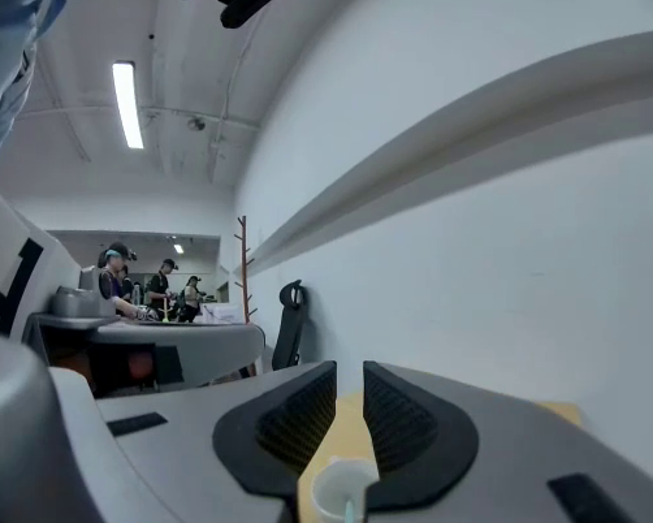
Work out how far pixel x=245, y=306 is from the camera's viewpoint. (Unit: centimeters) 151.7 cm
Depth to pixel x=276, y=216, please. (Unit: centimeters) 132.1 cm
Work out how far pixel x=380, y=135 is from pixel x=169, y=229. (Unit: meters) 3.663 m
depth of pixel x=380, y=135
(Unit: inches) 22.1 in
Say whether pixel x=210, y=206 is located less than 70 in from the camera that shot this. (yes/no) No
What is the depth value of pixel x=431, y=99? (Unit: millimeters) 400 mm
